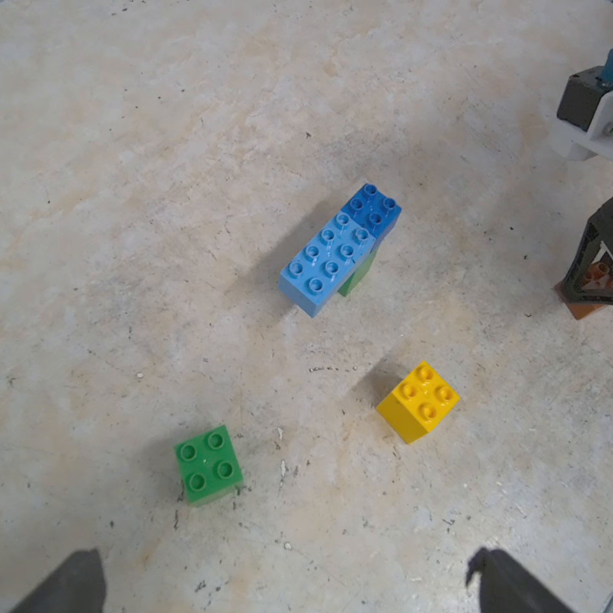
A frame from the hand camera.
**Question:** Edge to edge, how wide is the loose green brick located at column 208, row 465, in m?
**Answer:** 0.032

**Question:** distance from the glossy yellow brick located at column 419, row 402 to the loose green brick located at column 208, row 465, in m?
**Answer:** 0.131

